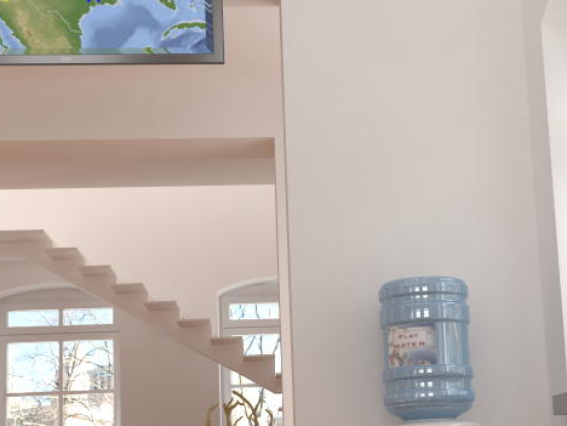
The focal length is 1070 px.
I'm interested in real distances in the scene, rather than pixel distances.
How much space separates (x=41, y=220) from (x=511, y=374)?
24.7 ft

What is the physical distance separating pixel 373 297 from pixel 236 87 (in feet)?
10.3

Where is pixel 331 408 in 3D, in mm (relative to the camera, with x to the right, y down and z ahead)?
(205, 841, 4591)

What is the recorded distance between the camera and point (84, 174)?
31.8 feet

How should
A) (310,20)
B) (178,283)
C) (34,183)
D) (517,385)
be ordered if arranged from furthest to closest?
(178,283) → (34,183) → (310,20) → (517,385)

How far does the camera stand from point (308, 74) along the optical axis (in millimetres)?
4943

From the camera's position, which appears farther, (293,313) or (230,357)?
(230,357)

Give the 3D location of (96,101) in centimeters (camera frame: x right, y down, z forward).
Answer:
(-126, -74, 747)

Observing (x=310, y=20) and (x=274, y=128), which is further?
(x=274, y=128)

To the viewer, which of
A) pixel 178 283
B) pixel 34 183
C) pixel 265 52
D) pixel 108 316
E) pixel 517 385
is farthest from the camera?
pixel 108 316

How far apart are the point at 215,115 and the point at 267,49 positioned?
72 cm

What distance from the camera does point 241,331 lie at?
11.4 metres

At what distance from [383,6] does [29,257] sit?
6.36m

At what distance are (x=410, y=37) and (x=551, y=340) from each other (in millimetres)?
1539

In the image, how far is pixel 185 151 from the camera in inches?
303

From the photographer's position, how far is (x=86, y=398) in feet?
42.5

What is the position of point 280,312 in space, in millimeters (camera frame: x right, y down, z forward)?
(-19, 662, 7149)

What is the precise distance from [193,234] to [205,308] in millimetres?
788

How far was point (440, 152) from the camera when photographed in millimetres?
4870

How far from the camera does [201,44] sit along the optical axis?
16.0 ft

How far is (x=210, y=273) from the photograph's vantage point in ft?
36.8

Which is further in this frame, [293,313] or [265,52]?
[265,52]

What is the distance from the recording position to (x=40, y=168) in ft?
31.1
